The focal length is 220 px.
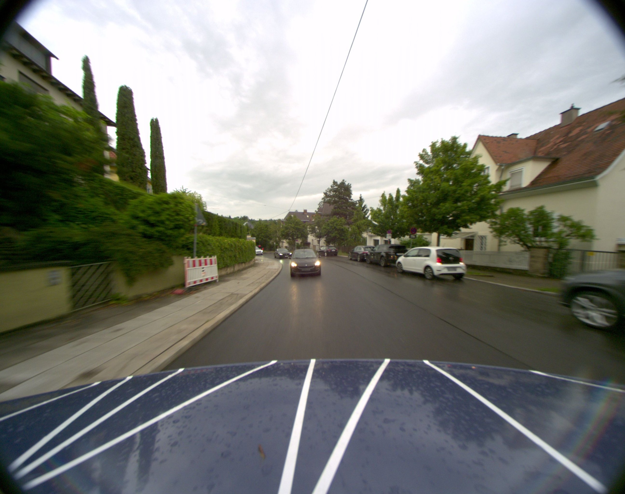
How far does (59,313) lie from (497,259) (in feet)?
62.0

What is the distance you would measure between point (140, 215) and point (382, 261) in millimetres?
13391

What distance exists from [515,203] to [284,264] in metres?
18.4

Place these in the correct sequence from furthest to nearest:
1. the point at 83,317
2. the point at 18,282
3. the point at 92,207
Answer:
the point at 92,207, the point at 83,317, the point at 18,282

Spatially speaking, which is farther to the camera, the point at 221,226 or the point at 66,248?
the point at 221,226

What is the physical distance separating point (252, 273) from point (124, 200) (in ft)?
23.1

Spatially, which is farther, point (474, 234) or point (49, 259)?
point (474, 234)

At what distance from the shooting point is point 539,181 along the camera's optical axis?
13875mm

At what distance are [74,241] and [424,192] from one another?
14.5 m

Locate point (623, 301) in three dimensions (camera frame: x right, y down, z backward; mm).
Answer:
(4984, 831, -3528)

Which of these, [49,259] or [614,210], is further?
[614,210]

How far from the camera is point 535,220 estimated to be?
12.0 m

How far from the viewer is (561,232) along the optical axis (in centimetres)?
1050

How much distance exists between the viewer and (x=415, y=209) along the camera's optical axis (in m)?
14.4

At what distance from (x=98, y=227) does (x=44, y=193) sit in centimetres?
452

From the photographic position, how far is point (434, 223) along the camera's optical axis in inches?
513

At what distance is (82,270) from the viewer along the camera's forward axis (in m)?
5.50

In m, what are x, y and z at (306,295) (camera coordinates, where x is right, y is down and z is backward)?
(-0.25, 1.64, -7.78)

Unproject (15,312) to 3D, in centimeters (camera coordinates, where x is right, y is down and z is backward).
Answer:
(-493, 103, -363)

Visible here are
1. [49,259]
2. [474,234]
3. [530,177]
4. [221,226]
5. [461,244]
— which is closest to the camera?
[49,259]

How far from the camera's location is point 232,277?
37.2 ft

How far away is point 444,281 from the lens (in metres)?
10.2

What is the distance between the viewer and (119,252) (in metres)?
5.32
